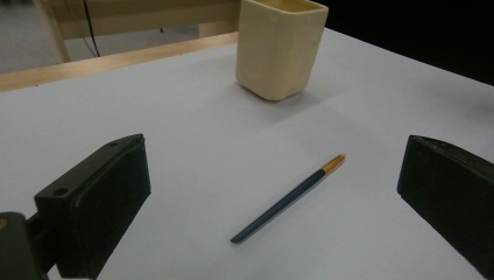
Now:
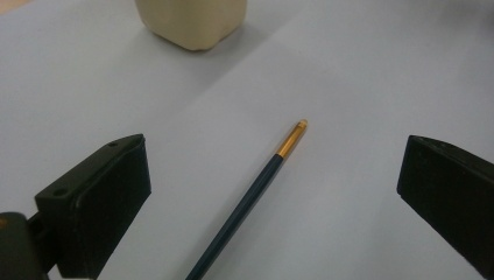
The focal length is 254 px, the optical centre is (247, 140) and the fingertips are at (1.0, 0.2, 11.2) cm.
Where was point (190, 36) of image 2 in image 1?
[267, 88]
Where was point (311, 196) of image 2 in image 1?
[343, 204]
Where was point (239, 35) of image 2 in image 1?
[300, 97]
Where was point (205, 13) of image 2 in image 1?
[283, 75]
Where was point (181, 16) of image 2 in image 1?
[266, 75]
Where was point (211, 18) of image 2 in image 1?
[285, 79]
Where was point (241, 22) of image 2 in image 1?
[302, 90]
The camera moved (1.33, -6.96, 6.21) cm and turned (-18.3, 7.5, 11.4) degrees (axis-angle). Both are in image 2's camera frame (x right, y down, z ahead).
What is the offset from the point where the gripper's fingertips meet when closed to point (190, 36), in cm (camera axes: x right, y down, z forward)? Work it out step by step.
Match in image 1: (267, 88)
Lens distortion: small
Corrected for the turn = (267, 88) rotated by (18.3, -7.5, -11.4) degrees = (213, -5)
Shift in y = -5 - 36 = -41 px
Pixels from centre = -5 - 140 = -145 px
Depth = (focal length · move down - pixels from centre · move ahead) / shift = (254 · (-6.96) - (-145) · 6.21) / (-41) = (-1767.84 - (-900.45)) / (-41) = -867.39 / (-41) = 21.2 cm
Right of the camera = (x - centre x) · depth / focal length = (190 - 247) · 21.2 / 254 = -4.8 cm
Down from the camera = (y - centre y) · depth / focal length = (36 - 140) · 21.2 / 254 = -8.7 cm
Offset = (right, down, depth) - fingertips = (-4.8, -8.7, 21.2) - (1.0, 0.2, 11.2) = (-5.8, -8.9, 10.0) cm
Would the fingertips close on that exact spot? no
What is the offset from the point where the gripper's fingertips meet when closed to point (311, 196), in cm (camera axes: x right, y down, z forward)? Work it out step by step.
Match in image 1: (343, 204)
Lens distortion: small
Corrected for the turn = (343, 204) rotated by (18.3, -7.5, -11.4) degrees = (307, 105)
Shift in y = 105 - 196 = -91 px
Pixels from centre = 105 - 140 = -35 px
Depth = (focal length · move down - pixels from centre · move ahead) / shift = (254 · (-6.96) - (-35) · 6.21) / (-91) = (-1767.84 - (-217.35)) / (-91) = -1550.49 / (-91) = 17.0 cm
Right of the camera = (x - centre x) · depth / focal length = (311 - 247) · 17.0 / 254 = 4.3 cm
Down from the camera = (y - centre y) · depth / focal length = (196 - 140) · 17.0 / 254 = 3.7 cm
Offset = (right, down, depth) - fingertips = (4.3, 3.7, 17.0) - (1.0, 0.2, 11.2) = (3.3, 3.5, 5.8) cm
Would the fingertips close on that exact spot? no
